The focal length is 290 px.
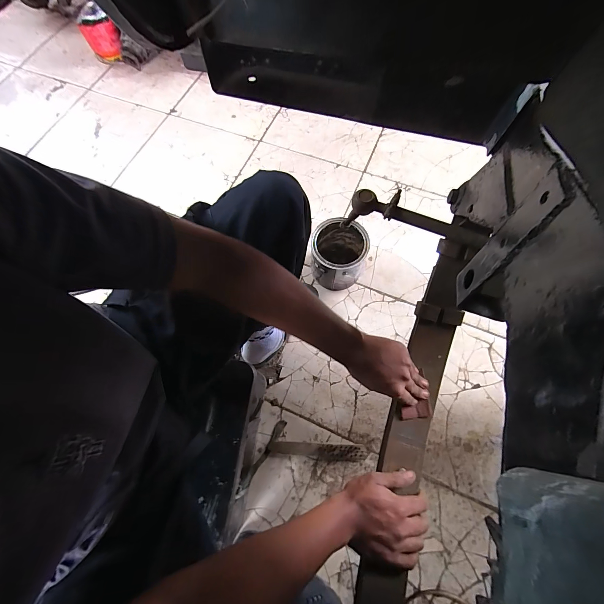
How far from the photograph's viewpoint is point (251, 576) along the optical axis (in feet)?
1.005

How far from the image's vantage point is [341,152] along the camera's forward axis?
1035 millimetres

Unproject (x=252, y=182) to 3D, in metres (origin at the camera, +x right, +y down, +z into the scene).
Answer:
(-0.071, -0.176, 0.416)

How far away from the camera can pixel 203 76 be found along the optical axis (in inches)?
44.09

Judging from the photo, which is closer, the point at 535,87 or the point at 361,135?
the point at 535,87

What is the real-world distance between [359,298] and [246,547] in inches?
25.09

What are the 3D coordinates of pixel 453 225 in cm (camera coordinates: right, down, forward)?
(24.1, -12.3, 45.9)

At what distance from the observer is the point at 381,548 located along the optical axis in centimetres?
42.8

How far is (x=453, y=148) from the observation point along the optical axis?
1.006 meters

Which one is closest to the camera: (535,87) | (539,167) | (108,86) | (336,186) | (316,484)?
(539,167)

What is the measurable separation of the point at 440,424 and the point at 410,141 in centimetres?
94.5

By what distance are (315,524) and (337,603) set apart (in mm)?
384

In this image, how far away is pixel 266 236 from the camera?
40.0cm

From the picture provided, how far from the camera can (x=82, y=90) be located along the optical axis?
1099 millimetres

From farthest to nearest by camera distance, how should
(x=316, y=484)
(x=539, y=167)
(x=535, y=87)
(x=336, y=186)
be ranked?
(x=336, y=186) > (x=316, y=484) > (x=535, y=87) > (x=539, y=167)

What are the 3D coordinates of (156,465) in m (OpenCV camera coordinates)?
(-0.185, 0.206, 0.373)

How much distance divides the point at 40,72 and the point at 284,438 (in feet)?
5.543

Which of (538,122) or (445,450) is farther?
(445,450)

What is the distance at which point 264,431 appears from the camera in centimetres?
73.7

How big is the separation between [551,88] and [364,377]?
0.390 metres

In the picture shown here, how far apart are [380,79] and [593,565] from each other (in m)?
0.445

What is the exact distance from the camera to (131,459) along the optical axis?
35.0 centimetres

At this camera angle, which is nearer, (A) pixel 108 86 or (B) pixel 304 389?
(B) pixel 304 389
